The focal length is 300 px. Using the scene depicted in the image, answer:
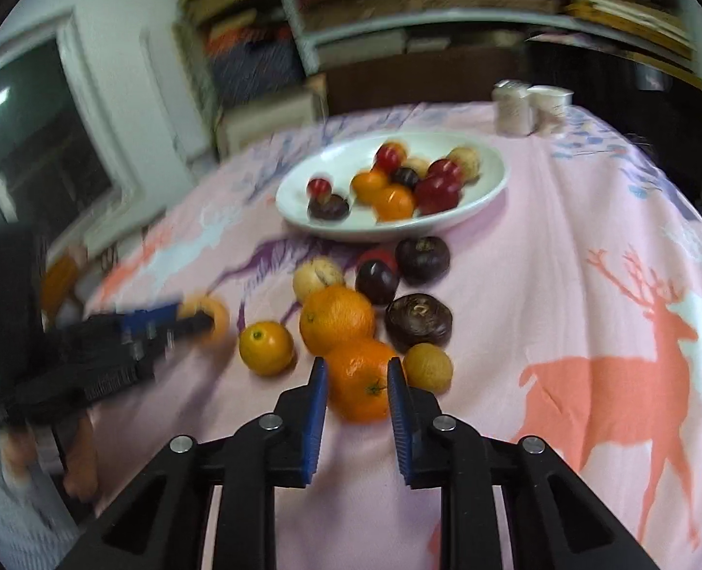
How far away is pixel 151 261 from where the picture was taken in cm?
37.4

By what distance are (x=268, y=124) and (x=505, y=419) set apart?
1491 mm

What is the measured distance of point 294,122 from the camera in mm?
1212

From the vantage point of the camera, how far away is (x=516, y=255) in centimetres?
21.4

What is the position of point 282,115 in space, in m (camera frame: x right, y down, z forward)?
(-0.323, -0.797, 1.212)

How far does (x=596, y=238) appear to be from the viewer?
19.1 centimetres

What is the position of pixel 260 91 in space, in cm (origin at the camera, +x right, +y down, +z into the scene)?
(-48.4, -102.4, 127.9)

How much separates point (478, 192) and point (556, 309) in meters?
0.158

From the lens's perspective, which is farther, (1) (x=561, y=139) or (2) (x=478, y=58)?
(2) (x=478, y=58)

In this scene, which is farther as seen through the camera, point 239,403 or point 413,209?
point 413,209

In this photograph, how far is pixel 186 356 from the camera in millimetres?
228

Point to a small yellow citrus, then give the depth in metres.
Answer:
[266, 348], 0.176 metres

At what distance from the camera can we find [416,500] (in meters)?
0.114

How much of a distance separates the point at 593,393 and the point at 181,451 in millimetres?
193

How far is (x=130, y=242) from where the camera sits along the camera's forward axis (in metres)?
1.039

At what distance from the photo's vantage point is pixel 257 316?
9.53 inches

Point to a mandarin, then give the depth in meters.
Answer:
(361,379), 0.134 meters

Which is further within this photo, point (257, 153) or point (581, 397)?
point (257, 153)

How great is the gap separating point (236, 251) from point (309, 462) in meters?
0.301

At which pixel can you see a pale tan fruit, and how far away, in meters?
(428,368), 0.148 meters
